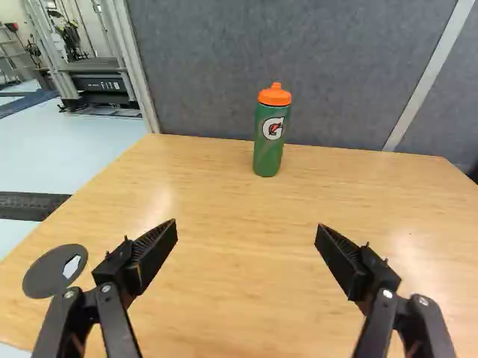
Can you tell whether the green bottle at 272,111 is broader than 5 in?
No.

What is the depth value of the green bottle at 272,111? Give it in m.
About 0.366 m.

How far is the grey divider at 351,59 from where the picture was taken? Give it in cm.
About 47.6 cm.

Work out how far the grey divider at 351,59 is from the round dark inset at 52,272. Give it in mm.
About 795 mm.

